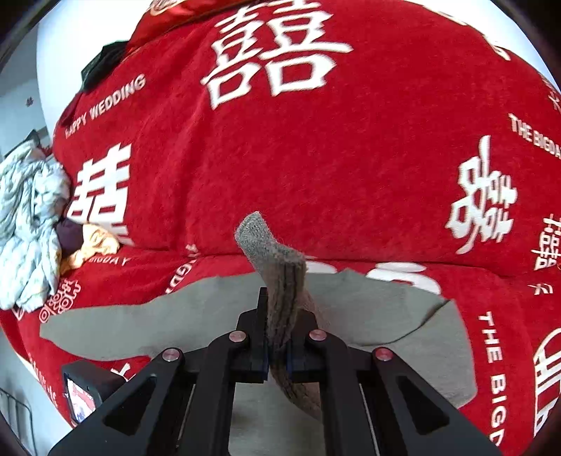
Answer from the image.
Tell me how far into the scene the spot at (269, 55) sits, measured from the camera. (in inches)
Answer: 9.7 inches.
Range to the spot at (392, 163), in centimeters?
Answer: 26.3 centimeters.
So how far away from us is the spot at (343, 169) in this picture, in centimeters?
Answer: 28.6 centimeters.
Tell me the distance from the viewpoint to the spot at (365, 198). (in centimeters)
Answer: 29.3 centimeters.
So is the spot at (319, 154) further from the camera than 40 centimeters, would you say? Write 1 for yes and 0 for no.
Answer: 0
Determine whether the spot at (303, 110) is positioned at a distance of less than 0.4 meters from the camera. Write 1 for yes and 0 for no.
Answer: 1
